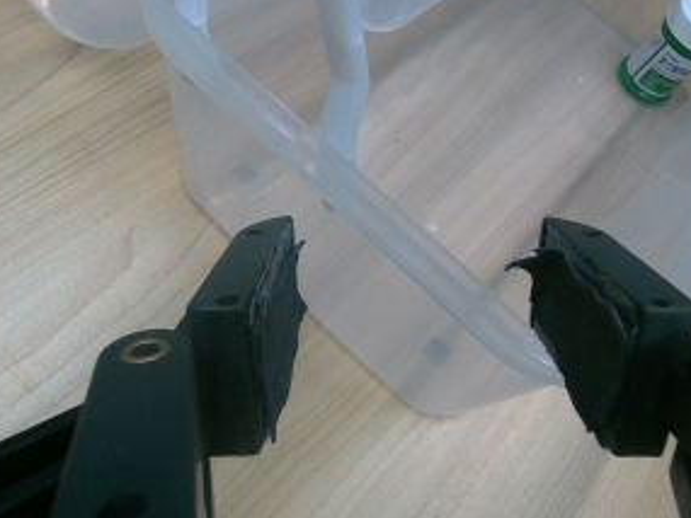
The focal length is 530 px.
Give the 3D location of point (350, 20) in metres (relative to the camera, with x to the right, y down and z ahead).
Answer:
(0.001, -0.055, 0.122)

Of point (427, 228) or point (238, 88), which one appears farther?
point (427, 228)

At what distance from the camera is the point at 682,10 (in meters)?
0.288

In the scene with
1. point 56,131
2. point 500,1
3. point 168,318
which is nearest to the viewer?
point 168,318

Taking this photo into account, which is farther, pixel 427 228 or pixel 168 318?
pixel 427 228

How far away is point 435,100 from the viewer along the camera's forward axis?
294mm

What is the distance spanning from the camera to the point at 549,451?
223mm

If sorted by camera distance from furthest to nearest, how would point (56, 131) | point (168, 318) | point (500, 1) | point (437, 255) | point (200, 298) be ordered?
point (500, 1) → point (56, 131) → point (168, 318) → point (437, 255) → point (200, 298)

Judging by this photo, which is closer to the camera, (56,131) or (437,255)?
(437,255)

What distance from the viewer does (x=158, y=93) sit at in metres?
0.260

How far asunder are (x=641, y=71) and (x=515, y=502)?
0.272 metres

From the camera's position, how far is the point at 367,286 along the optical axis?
7.02 inches

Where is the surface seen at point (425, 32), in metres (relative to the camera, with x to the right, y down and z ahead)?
(0.049, -0.137, 0.317)

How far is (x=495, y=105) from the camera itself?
302mm

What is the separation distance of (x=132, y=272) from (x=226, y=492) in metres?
0.095

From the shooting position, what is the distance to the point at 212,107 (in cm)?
17.5

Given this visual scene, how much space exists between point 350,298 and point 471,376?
51mm

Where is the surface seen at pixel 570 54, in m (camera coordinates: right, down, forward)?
(0.148, -0.134, 0.336)

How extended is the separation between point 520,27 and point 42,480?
35.8cm

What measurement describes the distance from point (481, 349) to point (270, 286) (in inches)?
3.53

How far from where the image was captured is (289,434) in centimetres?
20.6

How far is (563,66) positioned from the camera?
33.0cm
